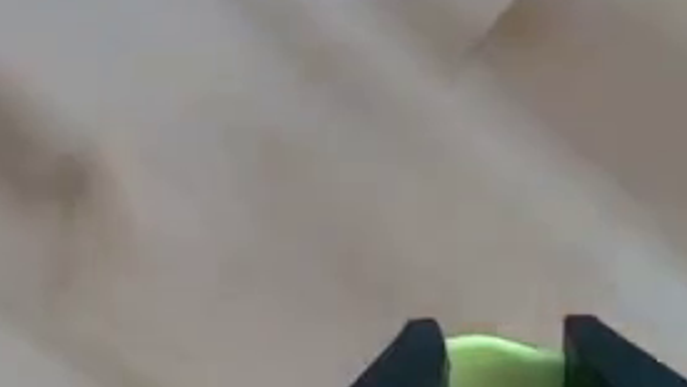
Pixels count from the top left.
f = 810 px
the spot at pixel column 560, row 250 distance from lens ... 0.152 metres
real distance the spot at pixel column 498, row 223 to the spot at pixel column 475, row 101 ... 0.024 metres
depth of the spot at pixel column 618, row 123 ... 0.146 metres
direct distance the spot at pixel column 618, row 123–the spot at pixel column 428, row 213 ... 0.039 metres
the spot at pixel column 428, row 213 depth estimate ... 0.155 metres
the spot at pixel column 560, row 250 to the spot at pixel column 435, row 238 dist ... 0.024 metres
